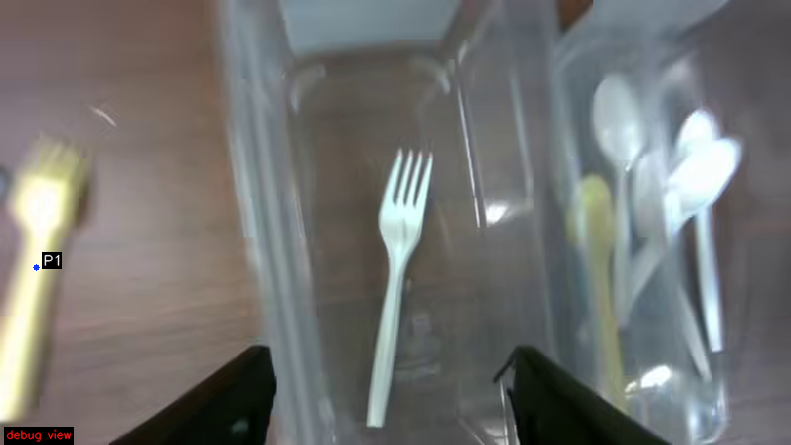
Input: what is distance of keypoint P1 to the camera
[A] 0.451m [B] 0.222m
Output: B
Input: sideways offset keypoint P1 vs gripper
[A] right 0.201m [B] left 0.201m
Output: B
